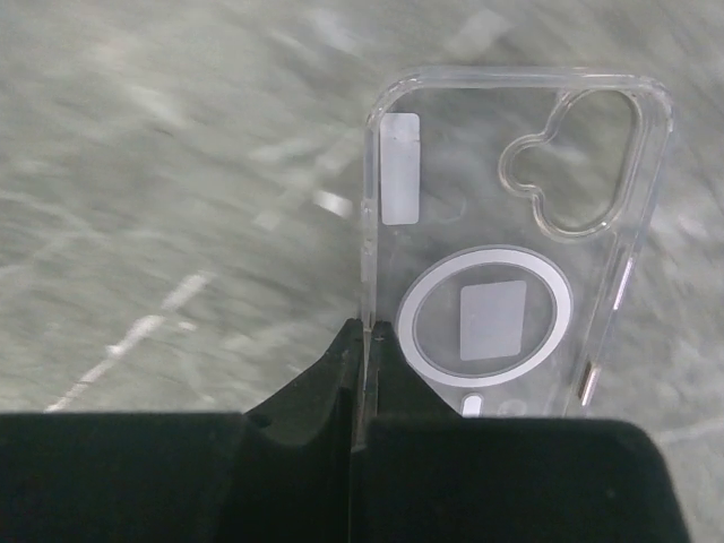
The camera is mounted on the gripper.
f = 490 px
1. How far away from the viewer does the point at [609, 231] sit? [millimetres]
141
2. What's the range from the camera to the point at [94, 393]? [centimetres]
16.5
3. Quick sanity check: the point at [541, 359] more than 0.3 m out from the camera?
No.
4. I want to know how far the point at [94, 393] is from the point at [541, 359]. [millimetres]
149
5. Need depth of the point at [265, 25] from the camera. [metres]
0.111
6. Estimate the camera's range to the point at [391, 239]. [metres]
0.140
